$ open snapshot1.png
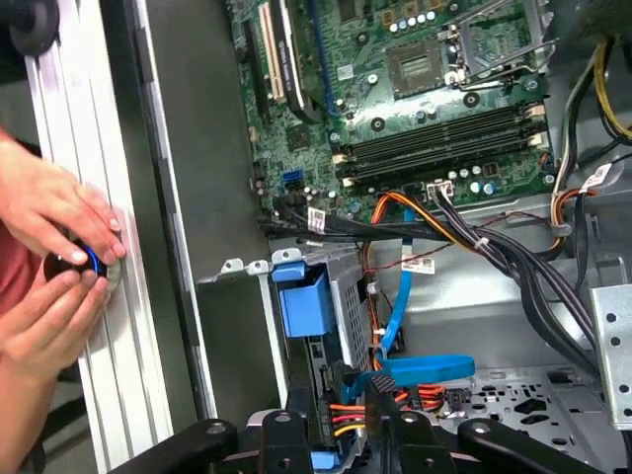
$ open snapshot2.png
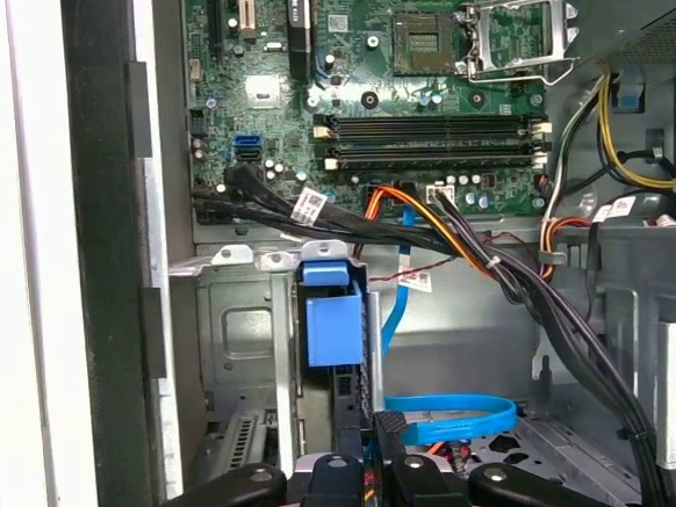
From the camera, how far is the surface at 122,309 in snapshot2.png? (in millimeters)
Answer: 152
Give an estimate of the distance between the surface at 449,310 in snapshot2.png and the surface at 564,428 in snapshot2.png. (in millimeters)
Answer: 110
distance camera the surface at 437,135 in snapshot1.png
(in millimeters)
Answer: 312
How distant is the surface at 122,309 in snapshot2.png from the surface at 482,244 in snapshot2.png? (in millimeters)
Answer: 195
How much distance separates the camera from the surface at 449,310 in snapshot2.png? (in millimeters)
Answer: 343
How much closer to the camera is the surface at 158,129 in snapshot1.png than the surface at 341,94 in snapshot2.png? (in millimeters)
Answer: 87
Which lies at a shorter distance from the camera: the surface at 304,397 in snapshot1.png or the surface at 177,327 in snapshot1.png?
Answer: surface at 304,397 in snapshot1.png
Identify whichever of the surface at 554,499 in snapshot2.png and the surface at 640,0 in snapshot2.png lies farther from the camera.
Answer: surface at 640,0 in snapshot2.png
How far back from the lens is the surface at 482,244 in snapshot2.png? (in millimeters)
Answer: 268
